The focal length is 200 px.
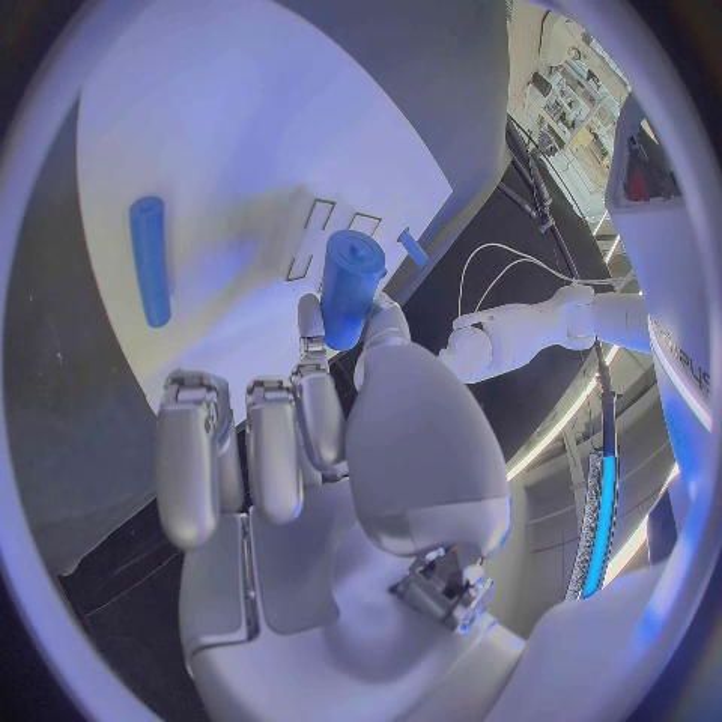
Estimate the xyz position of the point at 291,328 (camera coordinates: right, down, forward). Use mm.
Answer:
(-72, -29, 225)

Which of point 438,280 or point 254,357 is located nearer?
point 254,357

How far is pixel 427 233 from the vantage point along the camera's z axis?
1.109 ft

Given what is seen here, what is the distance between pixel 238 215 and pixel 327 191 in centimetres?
6.2

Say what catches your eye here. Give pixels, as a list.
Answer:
- short blue cylinder (354, 291)

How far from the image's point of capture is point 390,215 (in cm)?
20.0

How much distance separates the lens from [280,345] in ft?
0.767

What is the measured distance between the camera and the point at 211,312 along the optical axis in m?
0.117

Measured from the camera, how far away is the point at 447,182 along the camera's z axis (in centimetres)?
23.2

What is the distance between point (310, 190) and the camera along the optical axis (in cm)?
10.9

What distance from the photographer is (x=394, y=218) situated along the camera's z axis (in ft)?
0.695

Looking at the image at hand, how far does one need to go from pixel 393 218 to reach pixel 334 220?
0.356 feet

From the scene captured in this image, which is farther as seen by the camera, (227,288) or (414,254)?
(414,254)

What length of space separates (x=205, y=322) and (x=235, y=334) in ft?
0.121

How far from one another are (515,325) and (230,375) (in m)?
0.468

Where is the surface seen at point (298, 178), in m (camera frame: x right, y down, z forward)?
(-0.032, -0.084, 0.097)

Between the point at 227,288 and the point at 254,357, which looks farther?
the point at 254,357

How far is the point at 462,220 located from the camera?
0.472 metres
